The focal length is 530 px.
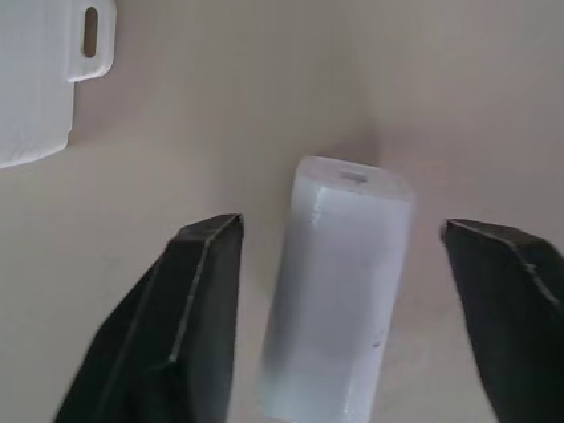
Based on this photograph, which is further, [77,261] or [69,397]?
[77,261]

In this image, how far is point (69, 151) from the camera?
0.138 m

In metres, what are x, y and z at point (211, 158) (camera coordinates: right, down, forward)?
(-0.018, -0.014, 0.136)

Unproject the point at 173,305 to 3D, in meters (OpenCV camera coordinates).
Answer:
(-0.014, 0.012, 0.069)

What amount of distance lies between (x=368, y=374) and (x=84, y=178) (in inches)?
3.45

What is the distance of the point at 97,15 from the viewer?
0.126 metres

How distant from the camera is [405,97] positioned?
0.129 metres

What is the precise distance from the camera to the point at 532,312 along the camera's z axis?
0.071 m

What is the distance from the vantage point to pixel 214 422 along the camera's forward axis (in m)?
0.073

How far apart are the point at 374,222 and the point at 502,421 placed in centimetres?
3.9

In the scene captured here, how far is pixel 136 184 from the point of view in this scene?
14.0 centimetres

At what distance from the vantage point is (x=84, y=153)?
0.138m

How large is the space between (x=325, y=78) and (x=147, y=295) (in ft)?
0.257

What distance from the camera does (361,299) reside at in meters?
0.104

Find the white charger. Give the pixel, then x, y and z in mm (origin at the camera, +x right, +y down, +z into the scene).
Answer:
(335, 289), at (11, 15, 103)

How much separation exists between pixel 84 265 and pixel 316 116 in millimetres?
76

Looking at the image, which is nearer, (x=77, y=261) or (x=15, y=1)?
(x=15, y=1)
